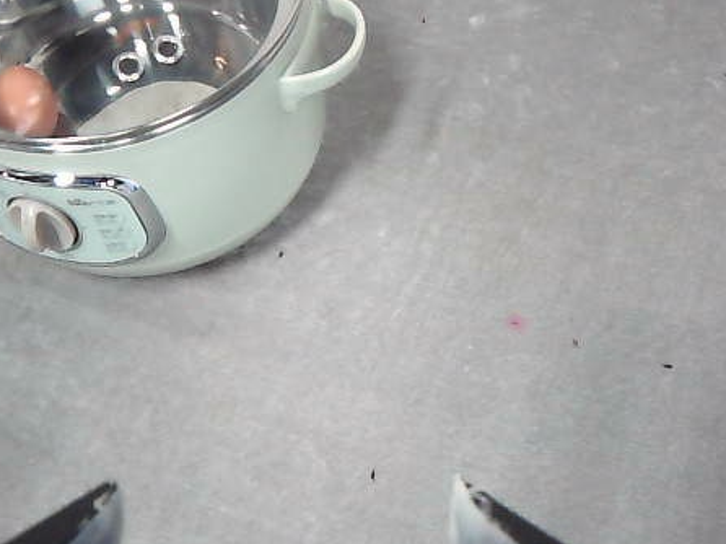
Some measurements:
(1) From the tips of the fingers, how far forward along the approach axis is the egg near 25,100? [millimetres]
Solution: Approximately 365 millimetres.
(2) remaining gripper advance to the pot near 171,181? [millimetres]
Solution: About 289 millimetres along the axis.
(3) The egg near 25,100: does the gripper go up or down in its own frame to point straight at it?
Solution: Move up.
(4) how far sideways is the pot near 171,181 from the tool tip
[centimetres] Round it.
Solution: Around 7 centimetres to the left.
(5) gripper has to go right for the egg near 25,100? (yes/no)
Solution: no
